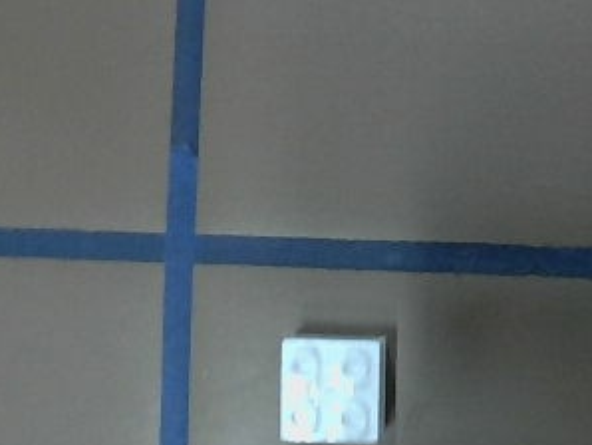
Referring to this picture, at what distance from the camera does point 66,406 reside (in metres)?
0.331

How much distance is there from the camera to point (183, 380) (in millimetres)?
323

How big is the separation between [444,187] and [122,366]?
0.128 m

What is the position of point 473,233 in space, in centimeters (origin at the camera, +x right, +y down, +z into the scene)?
(5.9, 0.3, 30.4)

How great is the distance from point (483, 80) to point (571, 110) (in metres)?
0.031

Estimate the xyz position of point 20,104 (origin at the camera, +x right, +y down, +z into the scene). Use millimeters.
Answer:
(-95, -40, 340)

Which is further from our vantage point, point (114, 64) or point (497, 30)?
point (114, 64)

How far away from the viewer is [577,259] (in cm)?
29.6

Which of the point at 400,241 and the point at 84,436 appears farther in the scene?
the point at 84,436

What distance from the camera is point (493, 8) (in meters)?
0.306

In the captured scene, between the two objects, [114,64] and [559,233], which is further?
[114,64]

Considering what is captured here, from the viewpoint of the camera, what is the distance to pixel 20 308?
336 millimetres

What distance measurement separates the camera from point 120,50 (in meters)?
0.333

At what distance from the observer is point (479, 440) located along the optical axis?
0.983 ft

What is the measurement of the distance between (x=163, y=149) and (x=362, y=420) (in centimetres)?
11.6

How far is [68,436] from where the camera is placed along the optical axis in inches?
13.01

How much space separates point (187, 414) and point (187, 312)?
0.116 feet

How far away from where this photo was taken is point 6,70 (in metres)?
0.342

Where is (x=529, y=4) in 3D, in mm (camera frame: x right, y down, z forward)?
(77, -72, 304)

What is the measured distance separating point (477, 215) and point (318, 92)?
0.068 meters

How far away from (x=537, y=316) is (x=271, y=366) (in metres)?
0.092
